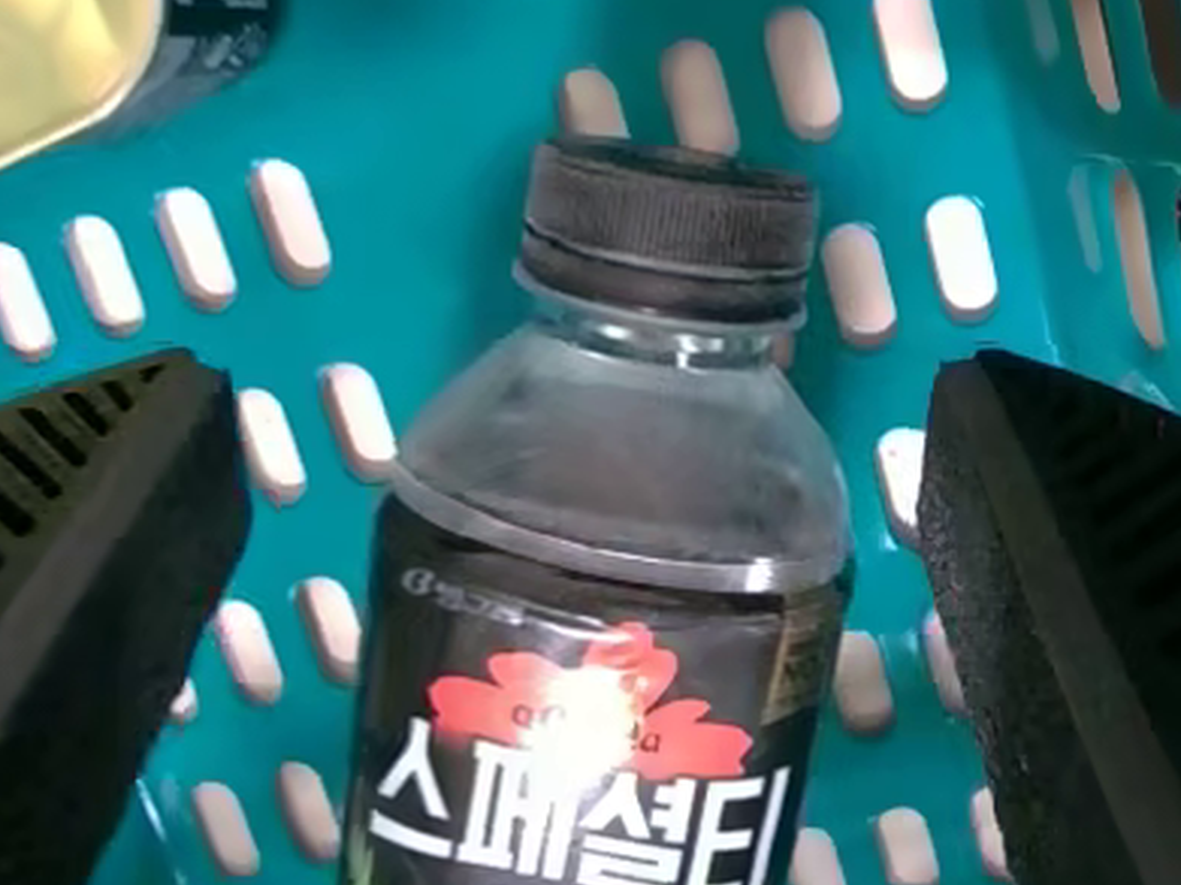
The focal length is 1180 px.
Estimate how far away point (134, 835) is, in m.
0.223
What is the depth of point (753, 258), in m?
0.148
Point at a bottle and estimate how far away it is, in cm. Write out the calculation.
Location: (578, 780)
Edge pixels: (372, 571), (840, 619)
Size in the image = √((840 − 372)² + (619 − 571)²) = 470 px
Real size ≈ 6.0 cm
Distance = focal length × real size ÷ size in the image = 1180 × 6.0 ÷ 470 = 15.1 cm
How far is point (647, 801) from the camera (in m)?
0.146
